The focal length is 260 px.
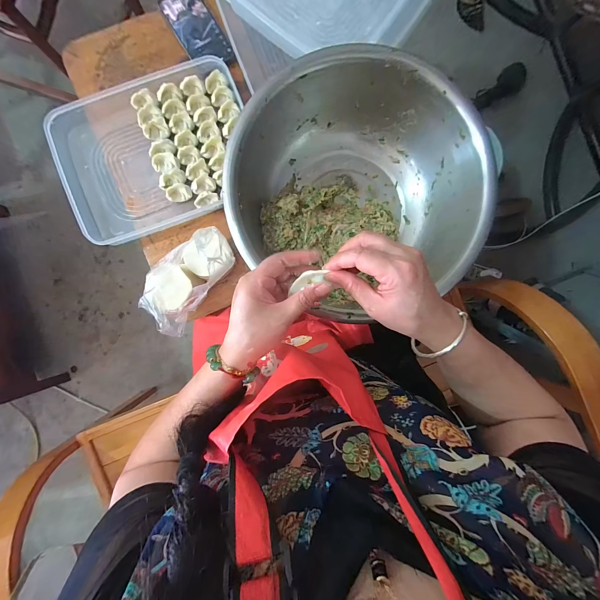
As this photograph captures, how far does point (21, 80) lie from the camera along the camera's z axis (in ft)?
3.474

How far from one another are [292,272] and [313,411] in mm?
145

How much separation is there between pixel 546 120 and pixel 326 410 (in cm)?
158.1

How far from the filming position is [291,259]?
263 mm

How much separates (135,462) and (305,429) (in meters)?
0.217

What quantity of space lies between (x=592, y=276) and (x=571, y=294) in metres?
0.141

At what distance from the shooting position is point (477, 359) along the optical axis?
0.269 meters

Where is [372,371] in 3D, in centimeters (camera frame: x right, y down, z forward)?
(10.3, 10.0, 36.6)

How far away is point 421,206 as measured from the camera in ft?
1.606

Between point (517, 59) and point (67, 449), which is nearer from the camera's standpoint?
point (67, 449)

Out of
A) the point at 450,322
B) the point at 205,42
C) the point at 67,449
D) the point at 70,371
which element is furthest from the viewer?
the point at 70,371

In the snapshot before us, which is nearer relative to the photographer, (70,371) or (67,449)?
(67,449)

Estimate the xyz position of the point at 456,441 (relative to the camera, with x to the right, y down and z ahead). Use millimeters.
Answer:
(138, 125, 230)

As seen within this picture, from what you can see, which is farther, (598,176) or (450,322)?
(598,176)

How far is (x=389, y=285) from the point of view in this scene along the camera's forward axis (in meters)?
0.228

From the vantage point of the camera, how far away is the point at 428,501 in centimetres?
18.6

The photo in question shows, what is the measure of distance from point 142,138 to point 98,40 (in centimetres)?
20.2

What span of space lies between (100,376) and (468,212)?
1.285 metres

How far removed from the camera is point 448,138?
1.350 feet

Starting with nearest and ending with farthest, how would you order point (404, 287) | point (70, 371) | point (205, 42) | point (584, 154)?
point (404, 287) → point (205, 42) → point (70, 371) → point (584, 154)

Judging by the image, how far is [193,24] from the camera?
489 millimetres

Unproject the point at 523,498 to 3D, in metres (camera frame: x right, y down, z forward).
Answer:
(0.159, 0.140, 0.184)

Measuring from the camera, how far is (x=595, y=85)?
104.8cm
